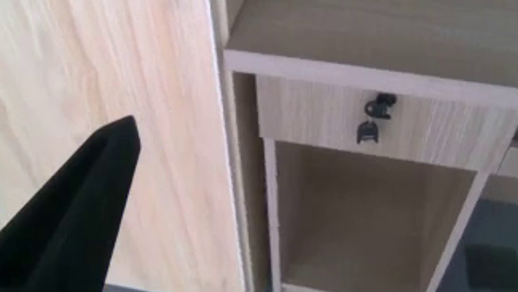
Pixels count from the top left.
length (the keyed drawer @ <455, 134>): 28 centimetres.
the keyed drawer @ <455, 134> z-depth: 57 centimetres.
